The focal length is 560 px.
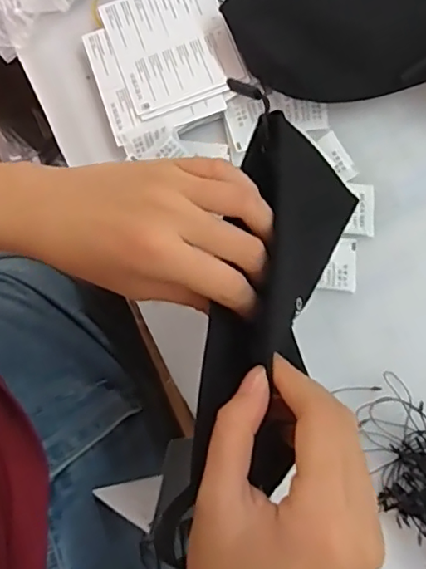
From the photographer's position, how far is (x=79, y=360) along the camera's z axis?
1.424 ft

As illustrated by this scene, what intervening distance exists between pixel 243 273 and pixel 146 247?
0.159 feet

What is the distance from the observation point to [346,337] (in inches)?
16.07

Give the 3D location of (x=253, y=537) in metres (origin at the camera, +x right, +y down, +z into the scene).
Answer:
(0.017, 0.095, 0.232)

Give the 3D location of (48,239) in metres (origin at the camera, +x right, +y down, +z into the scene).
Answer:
(-0.080, -0.024, 0.280)

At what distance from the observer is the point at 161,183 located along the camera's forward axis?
0.264m

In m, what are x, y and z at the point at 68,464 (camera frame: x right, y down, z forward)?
(-0.085, 0.103, 0.356)

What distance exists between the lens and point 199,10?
428 mm

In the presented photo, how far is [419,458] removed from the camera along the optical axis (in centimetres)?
39.4

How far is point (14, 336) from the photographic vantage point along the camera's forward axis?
0.425 m

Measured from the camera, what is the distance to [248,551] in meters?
0.232

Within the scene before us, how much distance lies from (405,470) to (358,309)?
11.2 cm

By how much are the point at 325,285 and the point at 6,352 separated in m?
0.230

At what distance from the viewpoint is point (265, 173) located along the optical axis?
28.9cm

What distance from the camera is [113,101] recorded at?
42.7 centimetres

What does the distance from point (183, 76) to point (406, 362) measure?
0.274m
